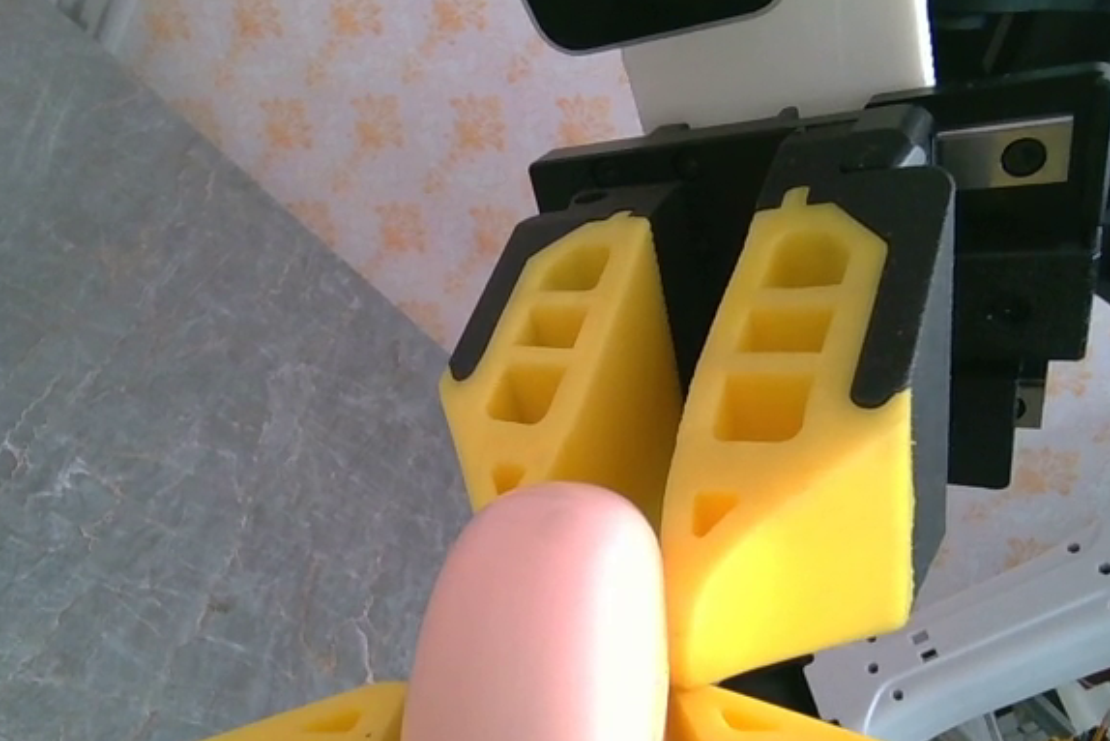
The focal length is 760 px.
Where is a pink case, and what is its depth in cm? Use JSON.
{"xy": [540, 705], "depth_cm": 6.5}
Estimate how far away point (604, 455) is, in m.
0.11
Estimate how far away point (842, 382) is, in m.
0.09
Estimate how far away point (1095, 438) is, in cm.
63.9
